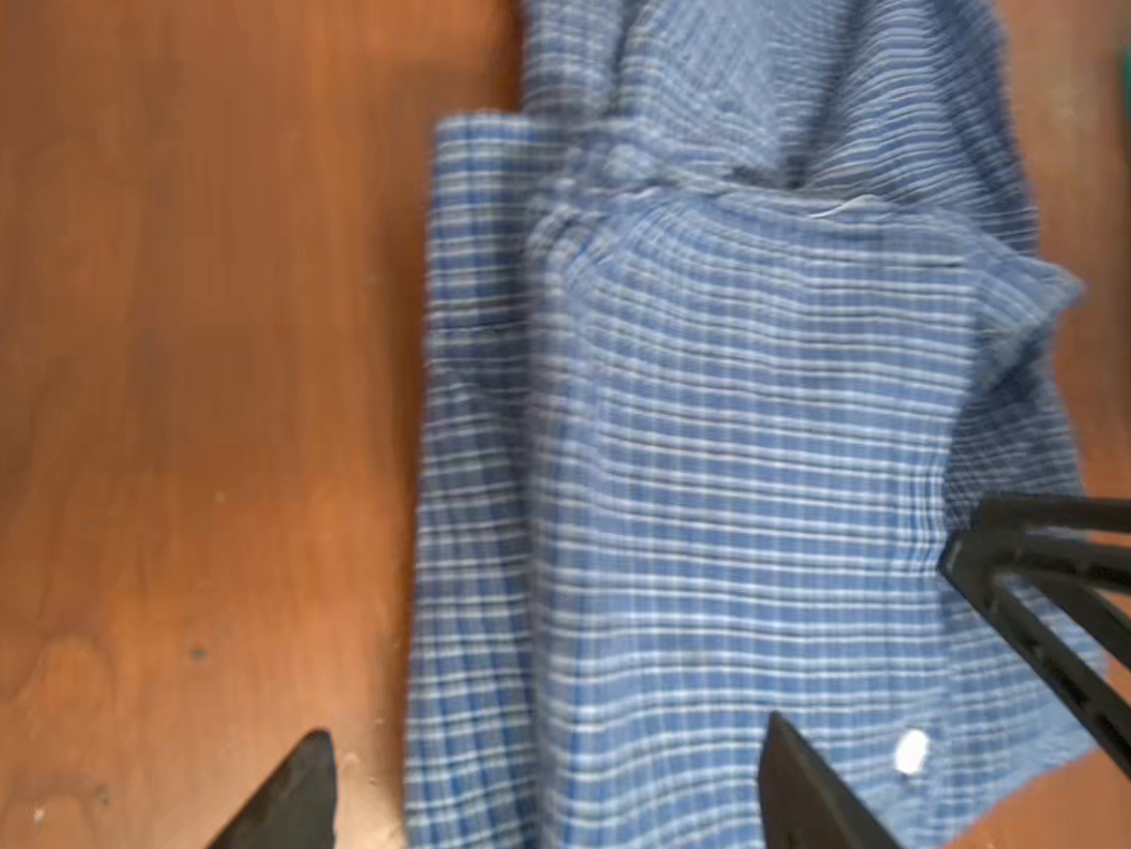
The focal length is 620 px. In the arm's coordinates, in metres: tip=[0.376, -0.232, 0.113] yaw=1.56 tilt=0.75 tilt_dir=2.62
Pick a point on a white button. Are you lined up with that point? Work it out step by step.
White button: pixel (915, 744)
Going straight down, the gripper lands at: (424, 648)
Gap right in the image: about 0.166 m
Gap up in the image: about -0.041 m
Image right, in the arm's axes = (cos(yaw), sin(yaw)) = (cos(1.56), sin(1.56)) = (0.011, 1.000)
Image up, in the arm's axes = (-sin(yaw), cos(yaw)) = (-1.000, 0.011)
Move = gap right * image right + gap up * image up = 0.166 * (0.011, 1.000) + (-0.041) * (-1.000, 0.011) = (0.043, 0.166) m
Goal = tip + move = (0.376, -0.232) + (0.043, 0.166) = (0.419, -0.066) m
Distance to move = sqrt(0.043^2 + 0.166^2) = 0.171 m
Lined up (within 0.02 m)? 0.171 >= 0.02, so no
